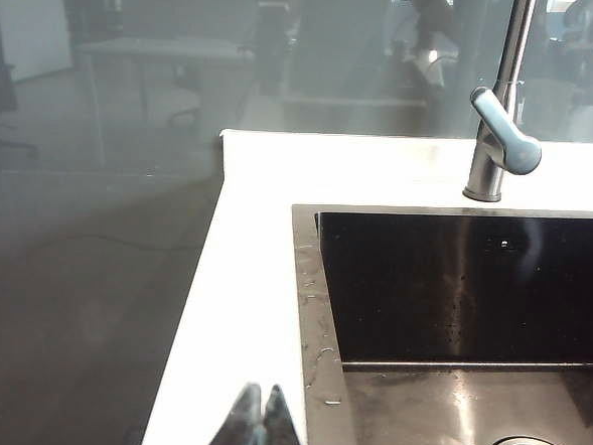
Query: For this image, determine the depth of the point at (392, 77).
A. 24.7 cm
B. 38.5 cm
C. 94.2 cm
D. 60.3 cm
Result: D. 60.3 cm
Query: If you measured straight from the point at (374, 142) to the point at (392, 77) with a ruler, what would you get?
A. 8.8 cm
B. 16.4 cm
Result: A. 8.8 cm
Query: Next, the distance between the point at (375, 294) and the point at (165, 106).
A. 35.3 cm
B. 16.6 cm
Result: A. 35.3 cm
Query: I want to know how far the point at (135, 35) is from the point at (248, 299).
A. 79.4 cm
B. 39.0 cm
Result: B. 39.0 cm
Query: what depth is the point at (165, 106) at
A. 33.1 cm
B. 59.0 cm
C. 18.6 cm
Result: B. 59.0 cm
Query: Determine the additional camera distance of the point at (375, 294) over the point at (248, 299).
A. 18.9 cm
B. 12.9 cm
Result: A. 18.9 cm
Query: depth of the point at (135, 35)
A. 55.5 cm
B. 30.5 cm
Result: A. 55.5 cm
